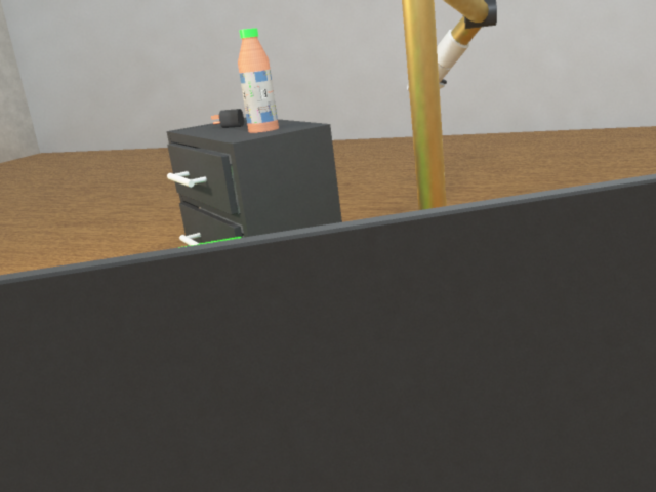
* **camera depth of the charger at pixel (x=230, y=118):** 120.0 cm.
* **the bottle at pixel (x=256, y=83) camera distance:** 108.1 cm.
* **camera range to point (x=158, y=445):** 22.3 cm.
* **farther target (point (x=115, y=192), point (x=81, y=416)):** Point (x=115, y=192).
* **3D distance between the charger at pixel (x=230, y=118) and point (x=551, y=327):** 103.7 cm.
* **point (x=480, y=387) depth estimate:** 23.3 cm.
